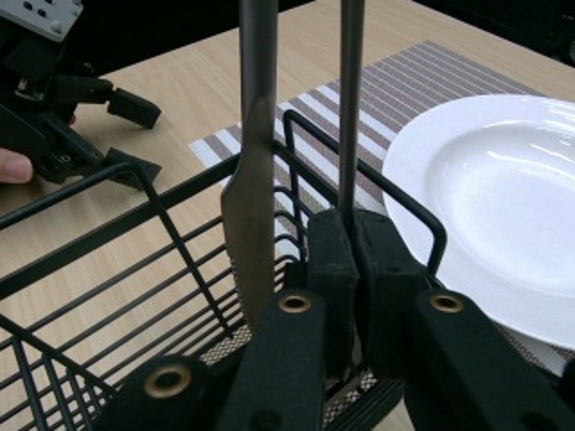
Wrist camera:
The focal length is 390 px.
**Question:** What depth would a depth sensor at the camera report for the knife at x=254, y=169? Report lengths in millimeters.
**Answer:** 133 mm

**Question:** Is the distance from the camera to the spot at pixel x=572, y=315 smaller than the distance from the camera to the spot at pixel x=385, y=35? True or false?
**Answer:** true

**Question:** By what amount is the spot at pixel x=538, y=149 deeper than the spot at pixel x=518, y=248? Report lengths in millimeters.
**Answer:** 43 mm

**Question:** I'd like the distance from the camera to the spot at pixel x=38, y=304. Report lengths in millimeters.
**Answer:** 254 mm

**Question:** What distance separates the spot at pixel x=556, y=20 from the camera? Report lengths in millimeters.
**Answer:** 1368 mm

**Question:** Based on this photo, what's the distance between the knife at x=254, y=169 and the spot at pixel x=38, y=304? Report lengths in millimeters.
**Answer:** 201 mm

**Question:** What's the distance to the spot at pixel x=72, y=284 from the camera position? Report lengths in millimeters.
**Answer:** 261 mm

